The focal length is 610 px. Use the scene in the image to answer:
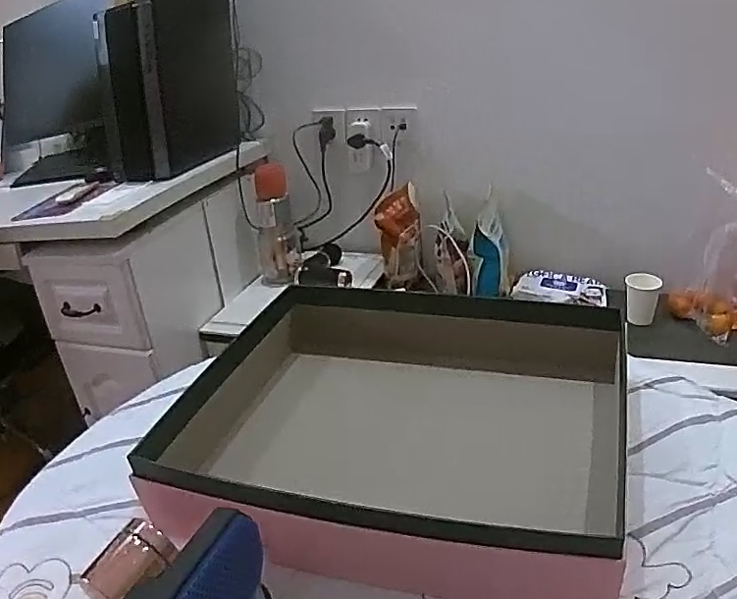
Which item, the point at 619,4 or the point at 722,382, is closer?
the point at 722,382

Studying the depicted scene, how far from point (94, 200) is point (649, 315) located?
1.12 meters

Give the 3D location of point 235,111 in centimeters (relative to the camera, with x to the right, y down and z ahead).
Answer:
(-31.9, -42.6, 132.5)

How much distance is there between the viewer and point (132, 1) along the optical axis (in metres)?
1.02

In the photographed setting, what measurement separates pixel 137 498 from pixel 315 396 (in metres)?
0.16

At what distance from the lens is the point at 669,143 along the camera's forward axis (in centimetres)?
108.2

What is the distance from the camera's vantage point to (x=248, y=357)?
46.4 centimetres

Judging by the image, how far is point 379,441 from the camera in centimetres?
41.0

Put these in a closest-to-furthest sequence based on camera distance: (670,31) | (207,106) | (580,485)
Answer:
(580,485)
(670,31)
(207,106)

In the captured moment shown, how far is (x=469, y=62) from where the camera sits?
117.9 centimetres

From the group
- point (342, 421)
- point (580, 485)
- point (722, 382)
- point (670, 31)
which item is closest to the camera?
point (580, 485)

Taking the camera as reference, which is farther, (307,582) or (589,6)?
(589,6)

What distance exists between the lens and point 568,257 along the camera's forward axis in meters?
1.26

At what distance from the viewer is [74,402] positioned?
70.93 inches

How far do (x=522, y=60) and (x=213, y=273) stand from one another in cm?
77.1

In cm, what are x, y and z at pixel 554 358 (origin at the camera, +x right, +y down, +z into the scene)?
(14.4, 4.6, 45.3)

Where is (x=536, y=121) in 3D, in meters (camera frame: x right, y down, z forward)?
(0.331, -0.371, 1.175)

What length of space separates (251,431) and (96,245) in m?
0.75

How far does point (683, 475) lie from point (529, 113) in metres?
0.98

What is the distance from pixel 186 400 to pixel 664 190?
3.495 ft

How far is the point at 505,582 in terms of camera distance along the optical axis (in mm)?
268

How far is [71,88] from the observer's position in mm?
1380

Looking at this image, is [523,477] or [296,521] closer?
[296,521]
